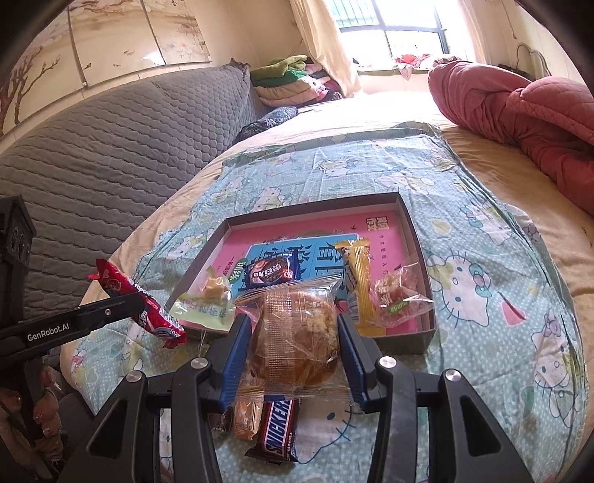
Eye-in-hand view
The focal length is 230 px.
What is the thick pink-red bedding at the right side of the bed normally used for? It is normally used to keep someone warm while they sleep.
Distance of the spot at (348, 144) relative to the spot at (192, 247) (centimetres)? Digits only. 49.4
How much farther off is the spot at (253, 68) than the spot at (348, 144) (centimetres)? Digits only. 86.8
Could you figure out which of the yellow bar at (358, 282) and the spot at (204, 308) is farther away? spot at (204, 308)
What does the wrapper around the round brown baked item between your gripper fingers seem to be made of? Clear plastic
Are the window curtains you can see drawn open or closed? The curtains are open, letting daylight in through the window.
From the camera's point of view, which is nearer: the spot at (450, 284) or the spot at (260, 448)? spot at (260, 448)
